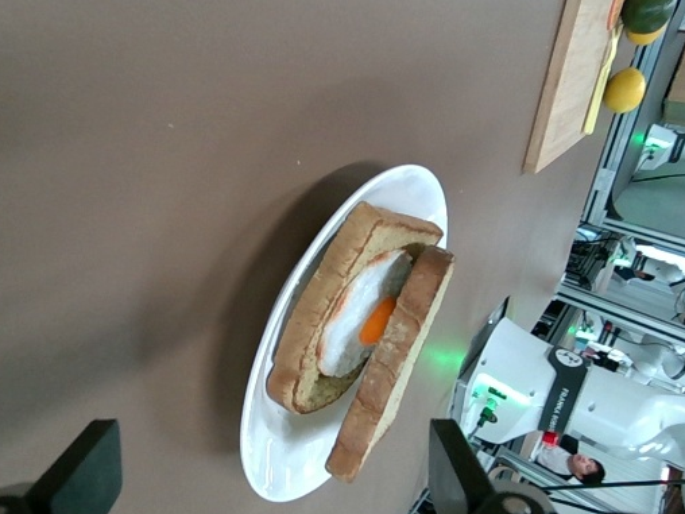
sideways offset of the egg slice at (341, 348) from fingertips (inches):
right 1
the egg slice at (341, 348) distance along gripper axis (inches):
6
